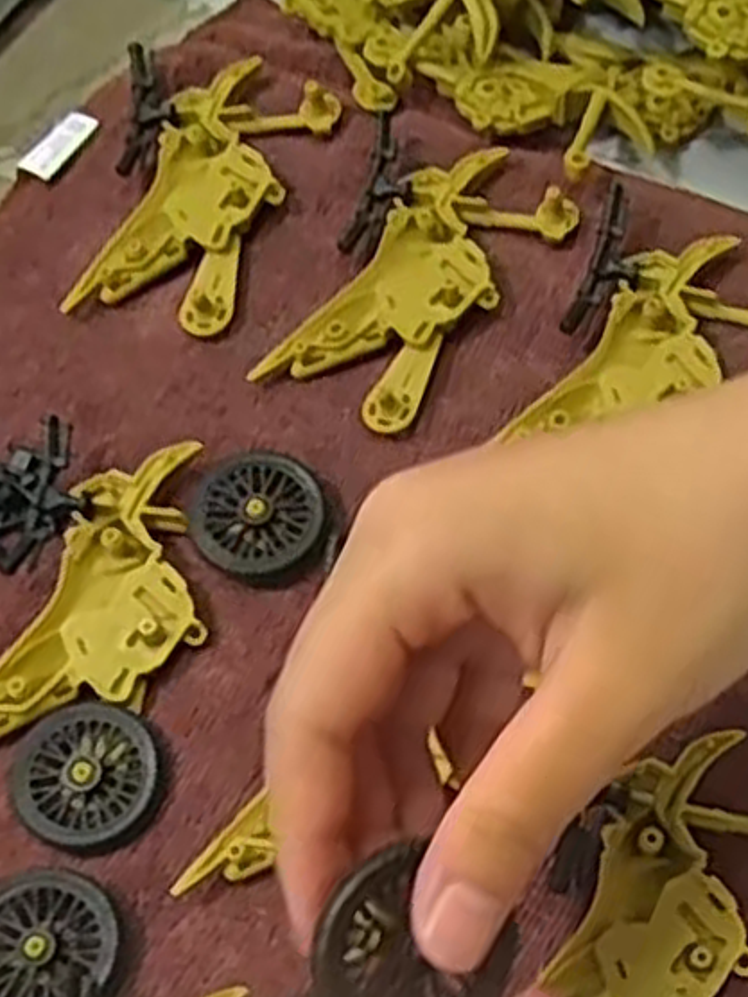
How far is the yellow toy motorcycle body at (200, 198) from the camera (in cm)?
37.7
